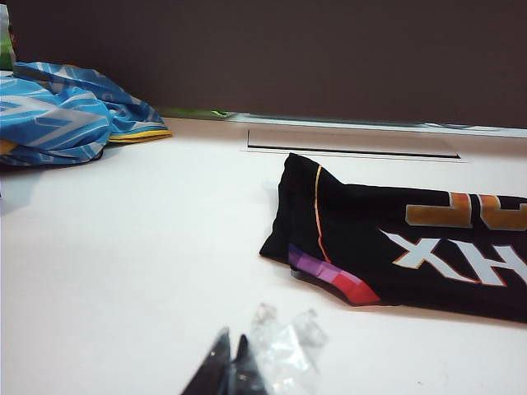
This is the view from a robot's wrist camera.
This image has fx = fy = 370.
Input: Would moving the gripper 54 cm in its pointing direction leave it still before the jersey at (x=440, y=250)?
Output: No
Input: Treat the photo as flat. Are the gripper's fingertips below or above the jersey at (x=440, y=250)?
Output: In the photo, the gripper's fingertips are below the jersey at (x=440, y=250).
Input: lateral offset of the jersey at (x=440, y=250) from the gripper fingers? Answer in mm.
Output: Maybe 182 mm right.
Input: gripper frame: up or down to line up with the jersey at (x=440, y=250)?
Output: It's down.
